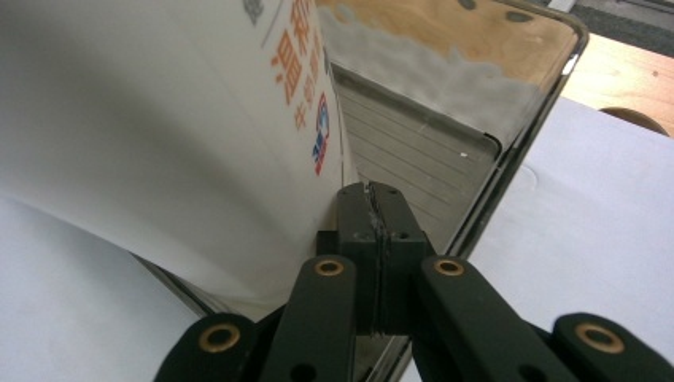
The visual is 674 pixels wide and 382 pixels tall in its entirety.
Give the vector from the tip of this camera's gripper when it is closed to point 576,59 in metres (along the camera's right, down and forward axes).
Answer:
(0.074, -0.052, 0.006)

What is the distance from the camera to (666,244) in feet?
0.522

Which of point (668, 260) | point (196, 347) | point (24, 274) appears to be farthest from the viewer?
point (24, 274)

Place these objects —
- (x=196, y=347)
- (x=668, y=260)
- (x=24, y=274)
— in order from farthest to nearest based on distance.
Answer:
(x=24, y=274) → (x=668, y=260) → (x=196, y=347)

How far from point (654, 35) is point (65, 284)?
4.993 feet

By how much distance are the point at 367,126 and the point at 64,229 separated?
0.580 ft

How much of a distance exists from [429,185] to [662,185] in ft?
0.376

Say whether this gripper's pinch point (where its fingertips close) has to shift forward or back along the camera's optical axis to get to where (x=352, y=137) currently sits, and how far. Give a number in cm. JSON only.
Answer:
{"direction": "forward", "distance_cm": 8.6}

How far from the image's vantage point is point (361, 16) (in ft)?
0.595

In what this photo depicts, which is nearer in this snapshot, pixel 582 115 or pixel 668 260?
pixel 668 260

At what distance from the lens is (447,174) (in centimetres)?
18.3

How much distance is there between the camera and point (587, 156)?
183 mm

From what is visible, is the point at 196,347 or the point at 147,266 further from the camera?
the point at 147,266

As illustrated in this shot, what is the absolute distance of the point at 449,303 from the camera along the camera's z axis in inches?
2.39

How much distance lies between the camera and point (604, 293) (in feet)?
0.498

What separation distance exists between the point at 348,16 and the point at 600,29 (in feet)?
4.276

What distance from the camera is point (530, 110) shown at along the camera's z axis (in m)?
0.158

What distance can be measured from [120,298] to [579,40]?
223mm

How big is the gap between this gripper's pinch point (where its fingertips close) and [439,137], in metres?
0.102

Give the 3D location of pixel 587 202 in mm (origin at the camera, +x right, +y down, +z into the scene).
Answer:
(125, 6, 171)

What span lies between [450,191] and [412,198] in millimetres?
20

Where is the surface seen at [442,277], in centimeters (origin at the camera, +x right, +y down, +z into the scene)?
(2.1, 1.7, 6.8)

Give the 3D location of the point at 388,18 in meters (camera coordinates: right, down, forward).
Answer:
(0.026, -0.086, 0.172)

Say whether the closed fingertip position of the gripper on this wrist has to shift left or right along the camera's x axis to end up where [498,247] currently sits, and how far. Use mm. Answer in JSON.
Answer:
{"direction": "right", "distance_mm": 68}

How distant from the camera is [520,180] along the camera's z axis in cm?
18.0

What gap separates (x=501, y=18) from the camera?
0.139m
